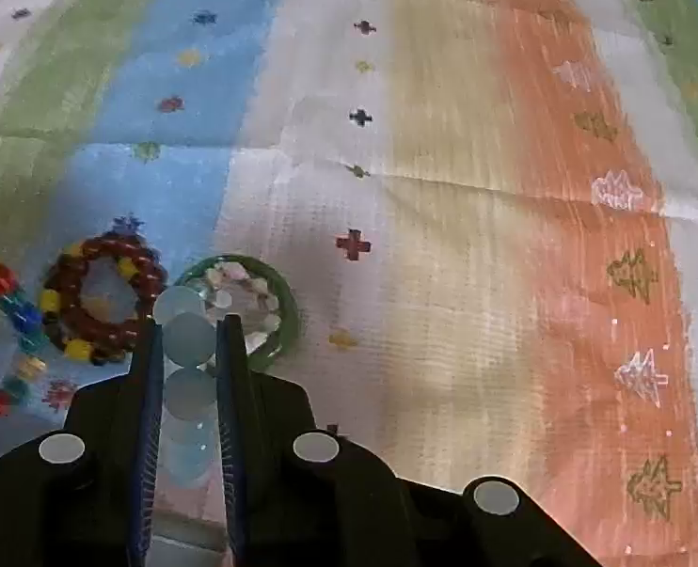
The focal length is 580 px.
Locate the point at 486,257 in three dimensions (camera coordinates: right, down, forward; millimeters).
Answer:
(85, -14, 347)

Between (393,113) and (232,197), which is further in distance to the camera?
(393,113)

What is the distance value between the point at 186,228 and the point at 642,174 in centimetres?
33.8

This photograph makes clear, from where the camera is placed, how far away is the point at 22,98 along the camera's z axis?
1.283 ft

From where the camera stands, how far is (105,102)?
1.296 feet

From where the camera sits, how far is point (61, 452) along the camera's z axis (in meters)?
0.073

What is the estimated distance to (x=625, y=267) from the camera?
356 millimetres

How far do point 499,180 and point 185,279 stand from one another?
21.5 centimetres

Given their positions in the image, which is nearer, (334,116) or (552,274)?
(552,274)

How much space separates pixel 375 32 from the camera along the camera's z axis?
1.505 feet

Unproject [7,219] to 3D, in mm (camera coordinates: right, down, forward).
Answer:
(-222, -38, 332)

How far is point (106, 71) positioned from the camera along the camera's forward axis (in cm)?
41.3

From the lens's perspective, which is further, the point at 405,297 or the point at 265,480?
the point at 405,297

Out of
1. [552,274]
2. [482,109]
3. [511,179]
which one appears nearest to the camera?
[552,274]

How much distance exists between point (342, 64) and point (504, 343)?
250 mm

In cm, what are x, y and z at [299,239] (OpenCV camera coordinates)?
(-2.9, -2.6, 34.3)

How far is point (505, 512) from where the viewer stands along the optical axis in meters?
0.073

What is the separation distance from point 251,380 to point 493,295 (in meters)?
0.258

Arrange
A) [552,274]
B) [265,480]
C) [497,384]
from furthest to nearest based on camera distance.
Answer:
[552,274]
[497,384]
[265,480]

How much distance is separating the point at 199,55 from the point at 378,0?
0.587 ft

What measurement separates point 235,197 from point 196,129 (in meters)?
0.071

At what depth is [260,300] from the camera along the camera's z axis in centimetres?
31.9

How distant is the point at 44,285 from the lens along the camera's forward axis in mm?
311
